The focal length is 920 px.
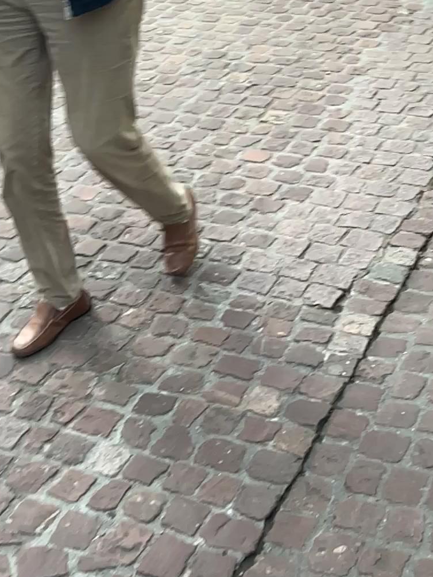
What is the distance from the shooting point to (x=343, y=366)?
223 centimetres

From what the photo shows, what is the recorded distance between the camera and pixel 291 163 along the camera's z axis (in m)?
3.16

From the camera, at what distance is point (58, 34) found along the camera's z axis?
82.5 inches

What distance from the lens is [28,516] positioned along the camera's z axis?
74.6 inches

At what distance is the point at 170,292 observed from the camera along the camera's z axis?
253 centimetres

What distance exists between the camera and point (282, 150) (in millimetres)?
3249

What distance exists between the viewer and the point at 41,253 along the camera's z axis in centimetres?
238

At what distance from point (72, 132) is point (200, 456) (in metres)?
0.84

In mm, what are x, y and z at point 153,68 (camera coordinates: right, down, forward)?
(-271, -951, 3998)

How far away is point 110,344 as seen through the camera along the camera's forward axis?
236 centimetres

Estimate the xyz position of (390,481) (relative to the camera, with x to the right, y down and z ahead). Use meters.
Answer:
(0.36, 0.40, 1.89)

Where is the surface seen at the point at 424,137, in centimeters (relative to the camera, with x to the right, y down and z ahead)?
(75, -54, 327)

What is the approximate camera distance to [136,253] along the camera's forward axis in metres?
2.72
